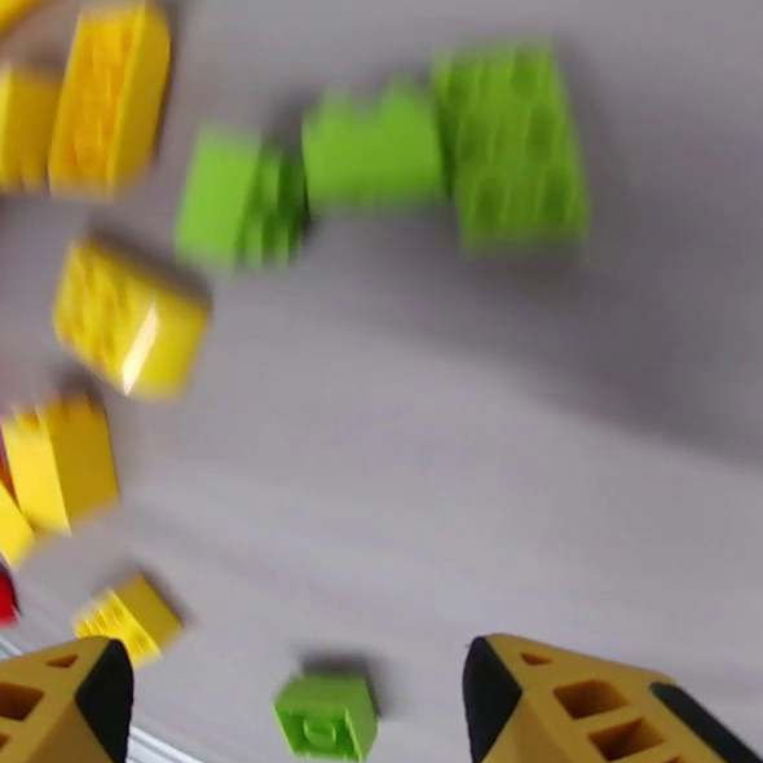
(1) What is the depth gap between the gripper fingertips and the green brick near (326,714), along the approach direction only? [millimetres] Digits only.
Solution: 43
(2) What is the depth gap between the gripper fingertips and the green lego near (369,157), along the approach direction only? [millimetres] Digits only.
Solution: 65
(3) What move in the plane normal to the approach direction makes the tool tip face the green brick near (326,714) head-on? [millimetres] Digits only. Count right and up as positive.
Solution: [5, -93]
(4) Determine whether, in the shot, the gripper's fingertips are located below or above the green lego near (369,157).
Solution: below
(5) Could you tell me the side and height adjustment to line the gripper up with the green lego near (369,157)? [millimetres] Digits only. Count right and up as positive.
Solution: [11, 81]
